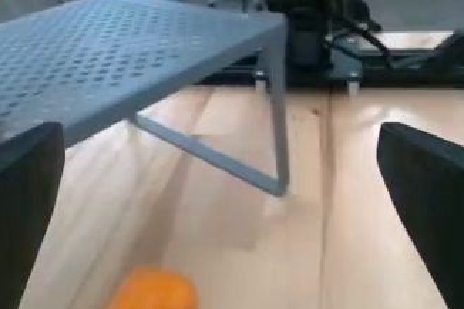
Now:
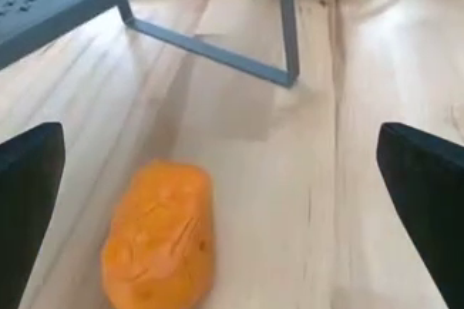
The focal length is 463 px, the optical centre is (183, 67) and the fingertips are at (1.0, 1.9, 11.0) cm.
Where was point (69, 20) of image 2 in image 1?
[78, 133]
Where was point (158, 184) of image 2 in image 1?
[145, 293]
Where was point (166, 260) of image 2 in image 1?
out of view
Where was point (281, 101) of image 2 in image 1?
[270, 210]
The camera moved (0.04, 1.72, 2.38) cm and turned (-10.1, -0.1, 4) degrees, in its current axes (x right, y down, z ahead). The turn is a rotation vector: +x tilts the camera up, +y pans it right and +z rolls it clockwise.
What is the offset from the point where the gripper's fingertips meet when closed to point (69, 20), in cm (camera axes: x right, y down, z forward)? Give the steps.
Match in image 1: (78, 133)
Lens distortion: small
With the camera's turn undone = (78, 133) rotated by (10.1, 0.1, -4) degrees = (82, 58)
Disparity in y = 58 − 20 = 38 px
Pixels from centre = 58 − 67 = -9 px
Depth = (focal length × move down − pixels from centre × move ahead) ÷ disparity = (463 × 1.72 − (-9) × 2.38) ÷ 38 = (796.36 − (-21.42)) ÷ 38 = 817.78 ÷ 38 = 21.5 cm
Right of the camera = (x − centre x) × depth ÷ focal length = (69 − 183) × 21.5 ÷ 463 = -5.3 cm
Down from the camera = (y − centre y) × depth ÷ focal length = (20 − 67) × 21.5 ÷ 463 = -2.2 cm
Offset = (right, down, depth) − fingertips = (-5.3, -2.2, 21.5) − (1.0, 1.9, 11.0) = (-6.3, -4.1, 10.5) cm
Would closing now pinch that exact spot? no
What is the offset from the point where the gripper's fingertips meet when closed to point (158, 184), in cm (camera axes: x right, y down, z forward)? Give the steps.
Match in image 1: (145, 293)
Lens distortion: small, but the parallax is too slight for a reliable depth
Estimated depth ≈ 25.0 cm
Right of the camera = (x − centre x) × depth ÷ focal length = (158 − 183) × 25.0 ÷ 463 = -1.3 cm
Down from the camera = (y − centre y) × depth ÷ focal length = (184 − 67) × 25.0 ÷ 463 = 6.3 cm
Offset = (right, down, depth) − fingertips = (-1.3, 6.3, 25.0) − (1.0, 1.9, 11.0) = (-2.3, 4.4, 14.0) cm
Would closing now pinch that exact spot? no
